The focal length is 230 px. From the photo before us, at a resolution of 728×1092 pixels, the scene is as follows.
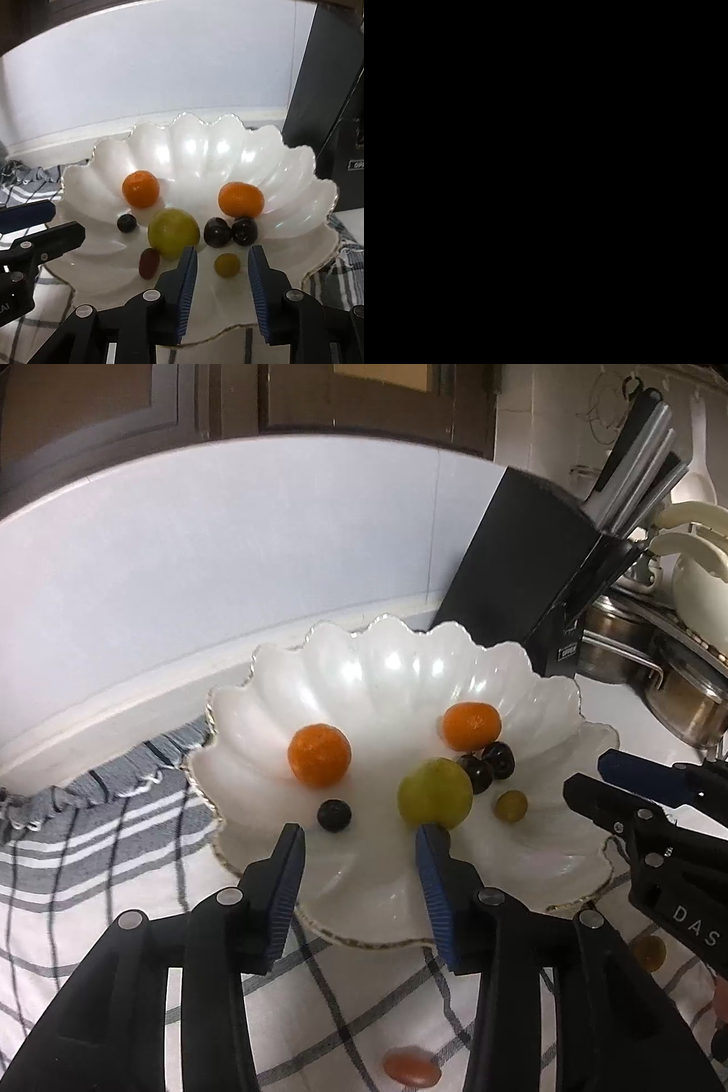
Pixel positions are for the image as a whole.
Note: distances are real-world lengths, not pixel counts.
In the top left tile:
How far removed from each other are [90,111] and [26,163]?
0.19 meters

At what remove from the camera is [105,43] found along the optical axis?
28.9 centimetres

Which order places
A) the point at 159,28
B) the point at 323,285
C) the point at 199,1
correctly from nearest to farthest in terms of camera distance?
the point at 323,285
the point at 199,1
the point at 159,28

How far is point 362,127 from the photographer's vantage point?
0.17m

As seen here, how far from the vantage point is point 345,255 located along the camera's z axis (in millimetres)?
180

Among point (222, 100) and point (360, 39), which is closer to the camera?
point (360, 39)

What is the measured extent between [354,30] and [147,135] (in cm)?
27.4

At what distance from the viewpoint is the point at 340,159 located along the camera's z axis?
0.19 meters

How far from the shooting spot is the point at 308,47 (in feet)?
0.66

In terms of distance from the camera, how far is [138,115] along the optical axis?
14.56 inches

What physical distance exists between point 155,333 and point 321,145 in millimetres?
228

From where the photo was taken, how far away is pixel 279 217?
0.22 m

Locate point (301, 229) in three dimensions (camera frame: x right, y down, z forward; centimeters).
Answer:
(10.5, 4.3, 18.1)

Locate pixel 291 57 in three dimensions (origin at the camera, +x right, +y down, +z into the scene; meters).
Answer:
(0.161, -0.200, 0.291)

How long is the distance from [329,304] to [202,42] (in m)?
0.36

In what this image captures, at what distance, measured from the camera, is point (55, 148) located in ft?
1.27

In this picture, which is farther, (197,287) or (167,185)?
(167,185)
